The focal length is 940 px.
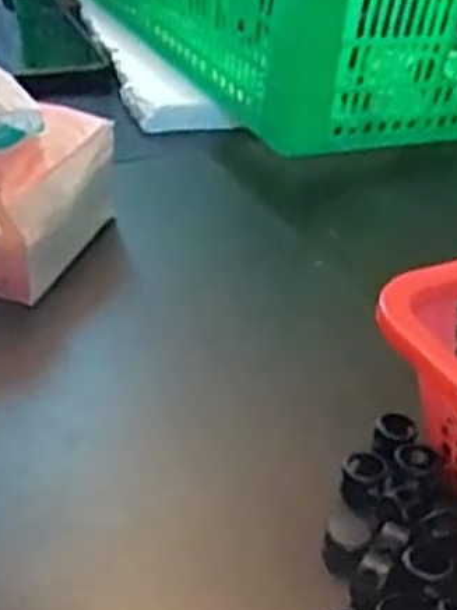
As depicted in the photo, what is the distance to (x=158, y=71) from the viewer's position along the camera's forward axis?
2.054 ft

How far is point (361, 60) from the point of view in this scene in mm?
543

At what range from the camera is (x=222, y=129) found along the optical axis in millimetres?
597

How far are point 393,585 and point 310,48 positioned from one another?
313 millimetres

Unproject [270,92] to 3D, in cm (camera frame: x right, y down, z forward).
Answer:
(2.3, -11.4, 54.2)

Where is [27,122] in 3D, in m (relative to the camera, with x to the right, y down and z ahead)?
(-0.087, -0.077, 0.430)

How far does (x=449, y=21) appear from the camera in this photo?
1.816 feet

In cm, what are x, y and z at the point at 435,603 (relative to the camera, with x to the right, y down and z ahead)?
(6.6, 9.4, 28.6)

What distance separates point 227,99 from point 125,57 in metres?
0.086

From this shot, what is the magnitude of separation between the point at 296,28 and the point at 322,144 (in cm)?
6.5

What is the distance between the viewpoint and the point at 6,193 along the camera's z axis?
1.363ft

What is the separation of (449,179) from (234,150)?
133 mm

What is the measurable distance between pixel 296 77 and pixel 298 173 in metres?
0.067

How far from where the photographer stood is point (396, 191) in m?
0.567

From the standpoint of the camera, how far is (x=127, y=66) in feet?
2.062

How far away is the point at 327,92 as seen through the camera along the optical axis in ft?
1.739

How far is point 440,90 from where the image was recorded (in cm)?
58.2
